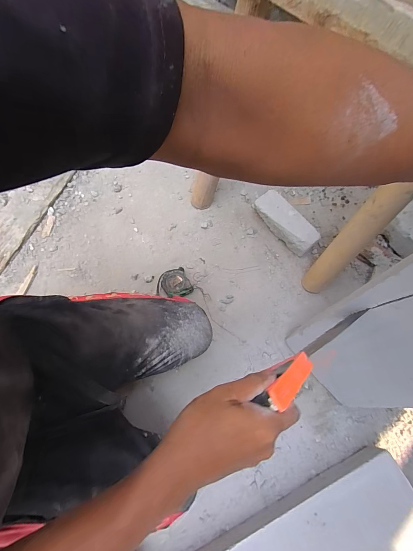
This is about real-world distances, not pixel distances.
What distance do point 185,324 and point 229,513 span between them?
42.3cm

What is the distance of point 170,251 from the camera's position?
32.58 inches

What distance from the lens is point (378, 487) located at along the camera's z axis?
55.8cm

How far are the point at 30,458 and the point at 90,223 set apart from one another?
62.1 centimetres

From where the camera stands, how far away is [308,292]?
79.5 cm

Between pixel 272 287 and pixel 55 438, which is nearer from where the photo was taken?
pixel 55 438

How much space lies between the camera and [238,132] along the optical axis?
159mm

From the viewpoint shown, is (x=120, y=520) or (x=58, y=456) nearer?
(x=120, y=520)

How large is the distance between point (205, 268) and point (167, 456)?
59.5 cm

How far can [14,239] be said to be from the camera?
794 millimetres

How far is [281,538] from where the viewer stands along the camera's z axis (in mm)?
527

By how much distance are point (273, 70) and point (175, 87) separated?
5.1 centimetres

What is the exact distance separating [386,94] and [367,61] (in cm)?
1.9

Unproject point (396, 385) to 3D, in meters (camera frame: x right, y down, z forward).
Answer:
(0.324, 0.188, 0.479)

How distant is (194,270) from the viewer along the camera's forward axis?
807mm

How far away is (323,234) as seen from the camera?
879 mm

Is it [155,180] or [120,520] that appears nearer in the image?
[120,520]

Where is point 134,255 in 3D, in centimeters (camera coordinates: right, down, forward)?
(-21.0, -5.9, 81.9)

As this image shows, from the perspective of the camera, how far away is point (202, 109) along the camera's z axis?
0.488 ft

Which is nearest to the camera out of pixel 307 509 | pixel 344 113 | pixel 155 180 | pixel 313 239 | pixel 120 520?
pixel 344 113

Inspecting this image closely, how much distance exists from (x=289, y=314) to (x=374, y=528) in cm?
45.1

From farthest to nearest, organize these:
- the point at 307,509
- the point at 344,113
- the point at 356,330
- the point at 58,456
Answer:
1. the point at 307,509
2. the point at 356,330
3. the point at 58,456
4. the point at 344,113

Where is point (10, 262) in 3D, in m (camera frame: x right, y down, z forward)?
(-0.549, -0.037, 0.789)
